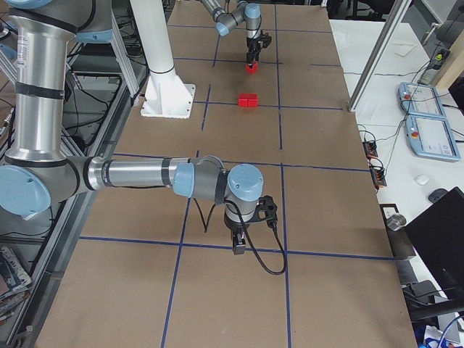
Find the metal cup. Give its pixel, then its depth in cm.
(395, 222), 108.5 cm
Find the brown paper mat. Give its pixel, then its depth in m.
(170, 272), 0.965 m
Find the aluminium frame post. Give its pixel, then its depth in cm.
(398, 11), 101.9 cm
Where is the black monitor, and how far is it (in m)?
(437, 234), 0.857 m
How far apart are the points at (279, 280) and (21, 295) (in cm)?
153.2
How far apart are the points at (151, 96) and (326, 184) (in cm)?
101.9
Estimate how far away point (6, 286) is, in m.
1.484
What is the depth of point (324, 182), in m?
1.190
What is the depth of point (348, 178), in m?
1.196
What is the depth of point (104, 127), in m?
2.377
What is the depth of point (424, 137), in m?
1.445
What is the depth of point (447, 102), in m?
1.643
